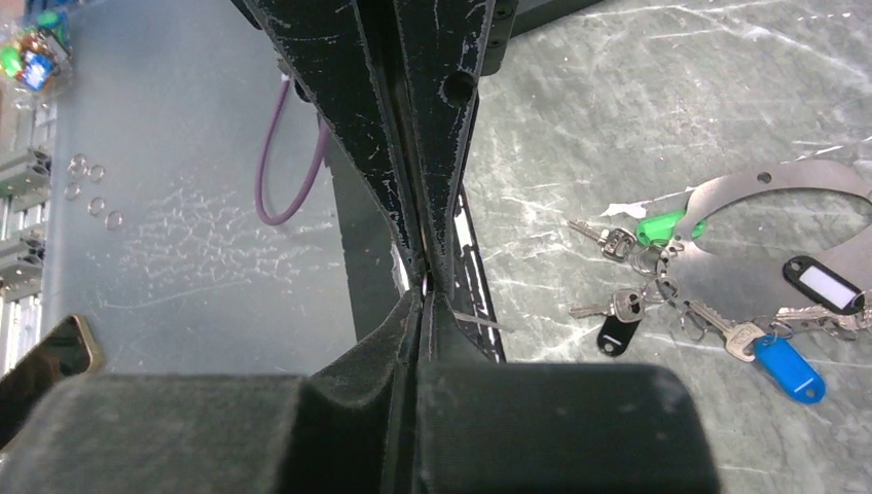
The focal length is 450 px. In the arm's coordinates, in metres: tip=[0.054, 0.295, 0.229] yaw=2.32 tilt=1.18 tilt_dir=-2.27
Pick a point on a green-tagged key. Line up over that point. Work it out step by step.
Green-tagged key: pixel (655, 228)
Spot straight below the gripper: (519, 345)
Gap right in the picture ~ 0.108 m
Gap up in the picture ~ 0.085 m
Picture right, in the arm's axes = (cos(yaw), sin(yaw)) = (cos(2.32), sin(2.32)) = (-0.681, 0.732)
Picture up, in the arm's axes = (-sin(yaw), cos(yaw)) = (-0.732, -0.681)
Move = gap right * picture right + gap up * picture up = 0.108 * (-0.681, 0.732) + 0.085 * (-0.732, -0.681) = (-0.136, 0.021) m
New position = tip + move = (0.054, 0.295) + (-0.136, 0.021) = (-0.082, 0.316) m
Length of the move = sqrt((-0.136)**2 + 0.021**2) = 0.138 m
Already lined up (within 0.02 m)? 0.138 >= 0.02, so no
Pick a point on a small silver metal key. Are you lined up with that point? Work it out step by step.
Small silver metal key: pixel (616, 241)
Spot straight below the gripper: (519, 345)
Gap right in the picture ~ 0.079 m
Gap up in the picture ~ 0.078 m
Picture right, in the arm's axes = (cos(yaw), sin(yaw)) = (cos(2.32), sin(2.32)) = (-0.681, 0.732)
Picture up, in the arm's axes = (-sin(yaw), cos(yaw)) = (-0.732, -0.681)
Move = gap right * picture right + gap up * picture up = 0.079 * (-0.681, 0.732) + 0.078 * (-0.732, -0.681) = (-0.111, 0.005) m
New position = tip + move = (0.054, 0.295) + (-0.111, 0.005) = (-0.057, 0.300) m
Length of the move = sqrt((-0.111)**2 + 0.005**2) = 0.111 m
Lined up (within 0.02 m)? 0.111 >= 0.02, so no
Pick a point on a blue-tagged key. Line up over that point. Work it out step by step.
Blue-tagged key: pixel (779, 359)
Spot straight below the gripper: (519, 345)
Gap right in the picture ~ 0.171 m
Gap up in the picture ~ -0.013 m
Picture right, in the arm's axes = (cos(yaw), sin(yaw)) = (cos(2.32), sin(2.32)) = (-0.681, 0.732)
Picture up, in the arm's axes = (-sin(yaw), cos(yaw)) = (-0.732, -0.681)
Move = gap right * picture right + gap up * picture up = 0.171 * (-0.681, 0.732) + (-0.013) * (-0.732, -0.681) = (-0.107, 0.134) m
New position = tip + move = (0.054, 0.295) + (-0.107, 0.134) = (-0.053, 0.429) m
Length of the move = sqrt((-0.107)**2 + 0.134**2) = 0.171 m
Already lined up (within 0.02 m)? 0.171 >= 0.02, so no
